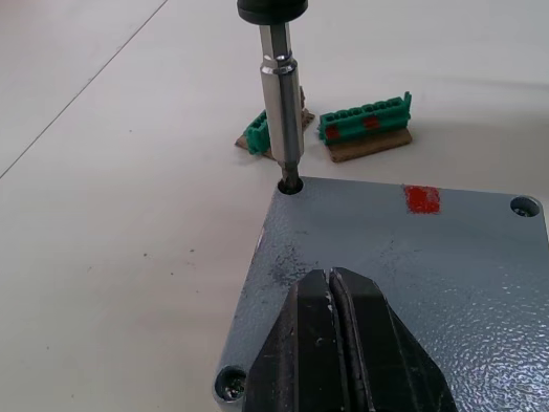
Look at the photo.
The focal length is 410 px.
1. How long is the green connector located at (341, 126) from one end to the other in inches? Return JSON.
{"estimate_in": 1.8}
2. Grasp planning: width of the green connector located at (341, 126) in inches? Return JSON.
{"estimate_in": 0.6}
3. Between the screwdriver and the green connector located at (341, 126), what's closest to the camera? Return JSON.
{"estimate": "screwdriver"}
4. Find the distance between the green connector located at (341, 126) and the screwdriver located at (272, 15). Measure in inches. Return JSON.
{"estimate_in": 5.0}
